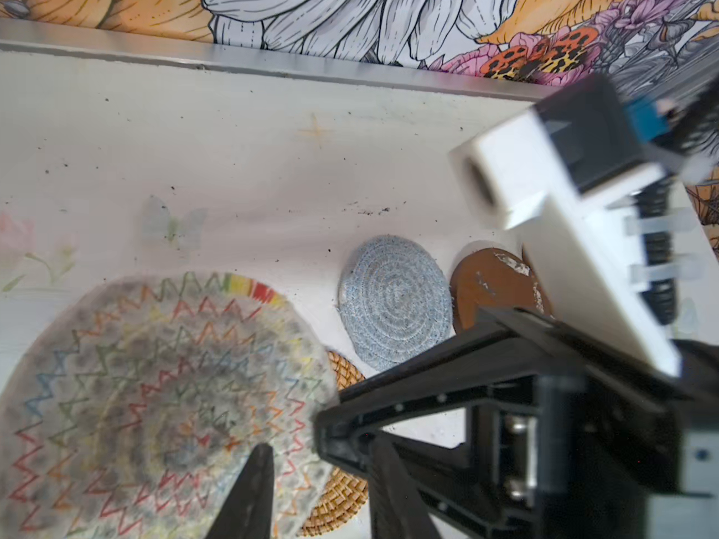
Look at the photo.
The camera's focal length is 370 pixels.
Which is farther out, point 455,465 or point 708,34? point 708,34
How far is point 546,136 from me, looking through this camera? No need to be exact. 0.12 m
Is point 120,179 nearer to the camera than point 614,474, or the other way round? point 614,474
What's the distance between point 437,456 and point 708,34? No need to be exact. 0.69 m
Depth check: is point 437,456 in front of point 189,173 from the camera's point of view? yes
